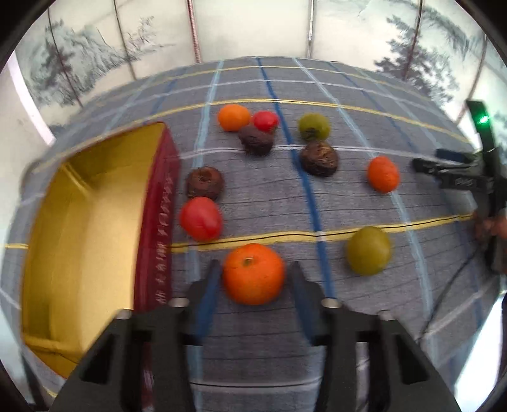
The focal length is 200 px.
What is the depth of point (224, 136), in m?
0.22
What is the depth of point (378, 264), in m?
0.11
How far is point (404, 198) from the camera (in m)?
0.17
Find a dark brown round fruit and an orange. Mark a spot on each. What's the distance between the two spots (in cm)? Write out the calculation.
Dark brown round fruit: at (319, 157), depth ~ 16.6 cm
Orange: at (254, 271), depth ~ 10.2 cm
Offset across the image ~ 10.2 cm
Depth offset = 16.6 - 10.2 = 6.4 cm
Straight-line distance = sqrt(offset across the image**2 + depth offset**2) = sqrt(10.2**2 + 6.4**2) = 12.0 cm
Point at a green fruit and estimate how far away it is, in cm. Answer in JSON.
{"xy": [368, 249], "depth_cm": 11.2}
